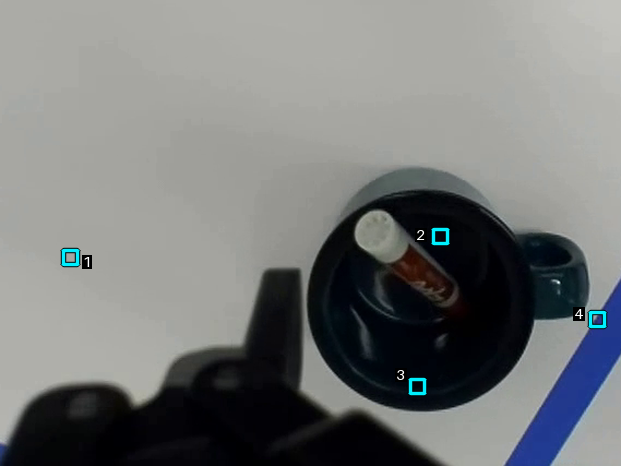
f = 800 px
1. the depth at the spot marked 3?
37.1 centimetres
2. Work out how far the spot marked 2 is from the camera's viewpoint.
38.0 centimetres
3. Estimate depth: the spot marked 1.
47.9 centimetres
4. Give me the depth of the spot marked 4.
44.9 centimetres
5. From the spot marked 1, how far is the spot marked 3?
22.5 centimetres
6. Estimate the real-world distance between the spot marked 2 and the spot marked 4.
13.2 centimetres
